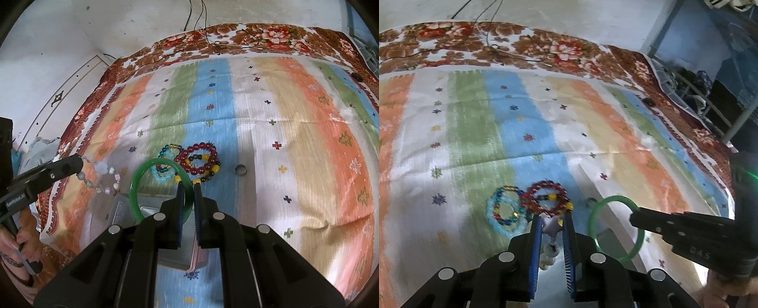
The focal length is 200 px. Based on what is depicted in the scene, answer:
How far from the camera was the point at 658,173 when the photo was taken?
1.663ft

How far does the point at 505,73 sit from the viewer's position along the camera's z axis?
0.592 m

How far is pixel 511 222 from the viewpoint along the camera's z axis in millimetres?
269

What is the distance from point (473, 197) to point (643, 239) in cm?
24.7

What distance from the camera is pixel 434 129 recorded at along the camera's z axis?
1.059 ft

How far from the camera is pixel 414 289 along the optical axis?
0.447 feet

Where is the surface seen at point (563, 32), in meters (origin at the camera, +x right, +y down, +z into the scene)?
(-0.012, -0.722, 1.003)

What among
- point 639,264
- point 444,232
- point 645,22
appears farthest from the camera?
point 645,22

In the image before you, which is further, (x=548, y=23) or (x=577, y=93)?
(x=548, y=23)

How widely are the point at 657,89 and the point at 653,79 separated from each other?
0.252 feet

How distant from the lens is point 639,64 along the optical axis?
1.136 metres

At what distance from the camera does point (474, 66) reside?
561mm

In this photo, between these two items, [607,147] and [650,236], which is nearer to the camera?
[650,236]

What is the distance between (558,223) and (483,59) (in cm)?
71.4

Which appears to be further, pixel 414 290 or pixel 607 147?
pixel 607 147

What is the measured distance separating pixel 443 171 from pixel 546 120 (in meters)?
0.271

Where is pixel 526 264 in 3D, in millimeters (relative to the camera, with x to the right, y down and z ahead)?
(-16, 44, 68)

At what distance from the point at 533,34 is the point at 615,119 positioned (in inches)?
24.35

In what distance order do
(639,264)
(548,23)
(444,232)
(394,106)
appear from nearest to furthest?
1. (444,232)
2. (639,264)
3. (394,106)
4. (548,23)

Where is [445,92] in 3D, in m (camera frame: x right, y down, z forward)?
(-0.310, -0.167, 0.418)

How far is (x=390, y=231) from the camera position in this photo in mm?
167

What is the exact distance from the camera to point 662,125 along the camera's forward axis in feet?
2.594

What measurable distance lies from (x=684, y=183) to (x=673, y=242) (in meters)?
0.462
